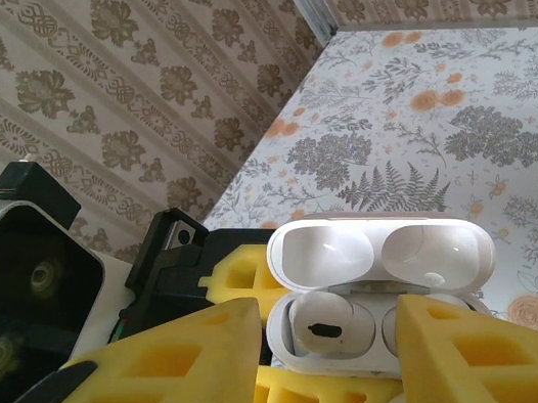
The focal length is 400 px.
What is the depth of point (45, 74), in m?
0.54
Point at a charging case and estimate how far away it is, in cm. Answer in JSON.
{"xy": [368, 259], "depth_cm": 10.3}
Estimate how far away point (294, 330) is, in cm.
10.3
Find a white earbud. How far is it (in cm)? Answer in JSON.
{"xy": [330, 325], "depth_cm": 10.0}
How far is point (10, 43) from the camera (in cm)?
50.9
